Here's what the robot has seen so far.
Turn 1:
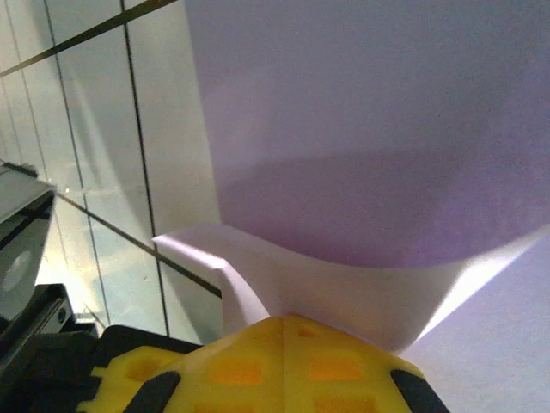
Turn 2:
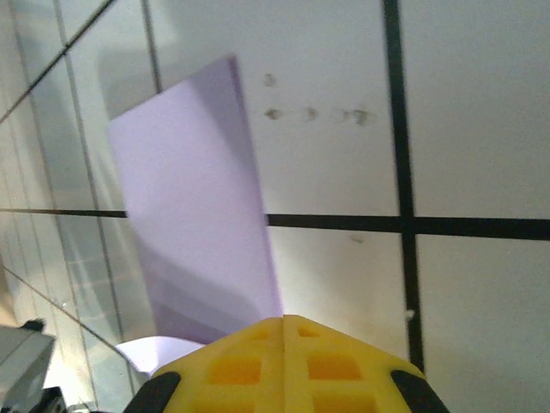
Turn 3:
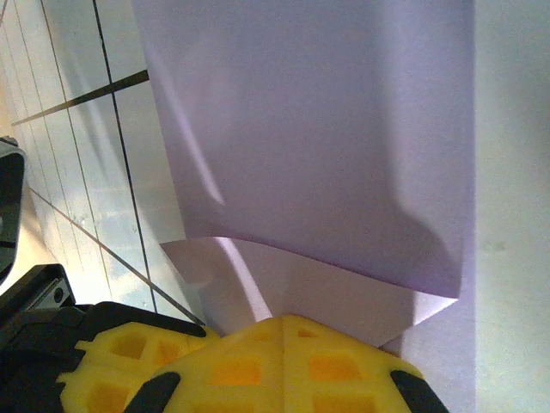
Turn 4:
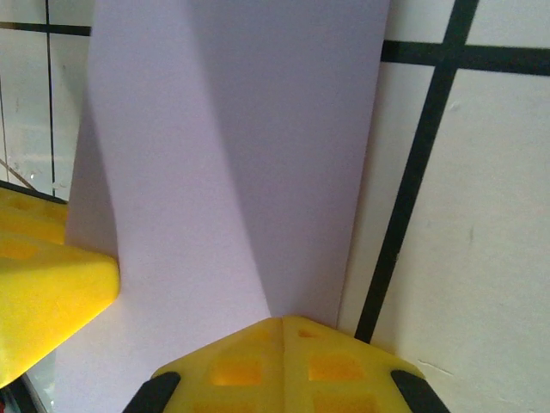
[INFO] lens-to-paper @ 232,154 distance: 10 cm
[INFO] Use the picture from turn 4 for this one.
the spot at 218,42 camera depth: 9 cm
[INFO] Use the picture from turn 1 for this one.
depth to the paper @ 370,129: 7 cm
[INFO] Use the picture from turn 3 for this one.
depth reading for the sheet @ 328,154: 7 cm
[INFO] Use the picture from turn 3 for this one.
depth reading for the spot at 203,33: 9 cm
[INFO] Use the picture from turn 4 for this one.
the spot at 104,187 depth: 12 cm
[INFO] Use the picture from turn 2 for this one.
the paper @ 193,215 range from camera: 14 cm
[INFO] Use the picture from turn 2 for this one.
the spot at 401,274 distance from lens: 8 cm
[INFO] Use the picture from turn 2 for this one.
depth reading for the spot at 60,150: 24 cm
